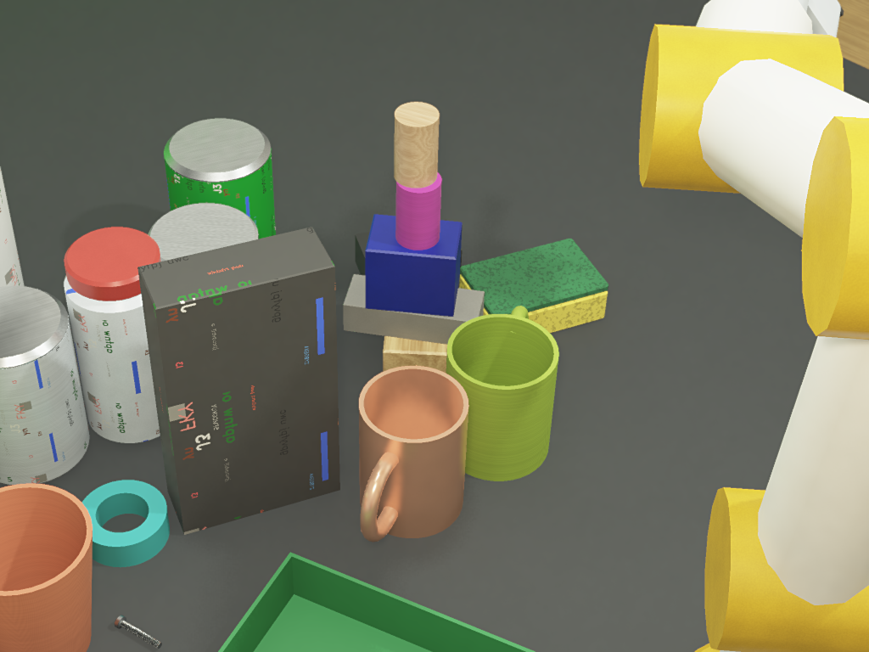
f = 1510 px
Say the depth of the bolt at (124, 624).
873 mm

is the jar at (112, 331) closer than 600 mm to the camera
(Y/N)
N

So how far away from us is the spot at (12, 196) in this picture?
1183 mm

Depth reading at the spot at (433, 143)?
942 mm

